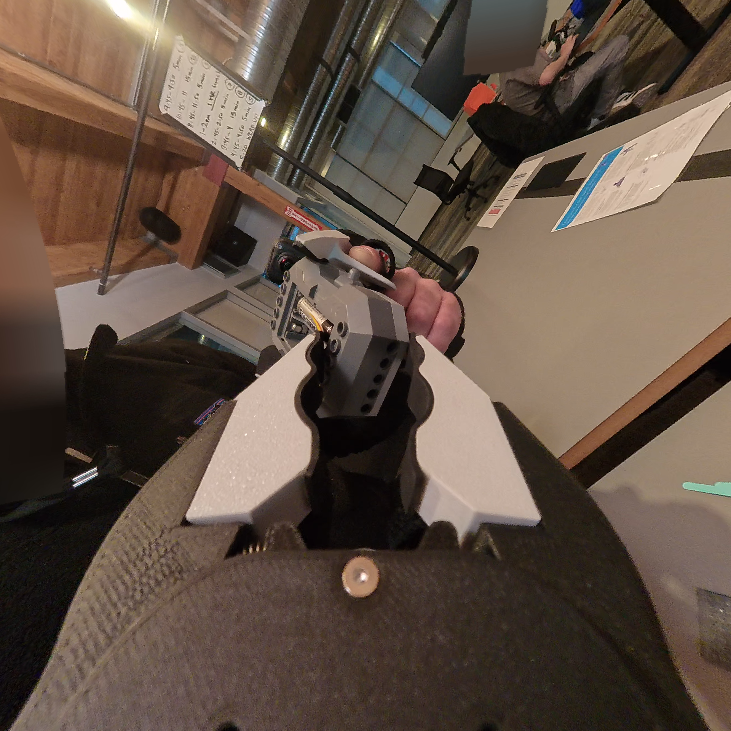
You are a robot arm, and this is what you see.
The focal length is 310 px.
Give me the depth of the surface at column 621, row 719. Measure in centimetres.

3.7

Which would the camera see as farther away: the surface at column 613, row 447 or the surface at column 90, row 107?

surface at column 90, row 107

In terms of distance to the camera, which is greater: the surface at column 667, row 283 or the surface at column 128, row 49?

surface at column 128, row 49

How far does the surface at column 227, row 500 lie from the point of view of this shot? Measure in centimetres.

6.4

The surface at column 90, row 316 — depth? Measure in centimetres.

230.9

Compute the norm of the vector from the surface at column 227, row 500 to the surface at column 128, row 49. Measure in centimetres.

373.6

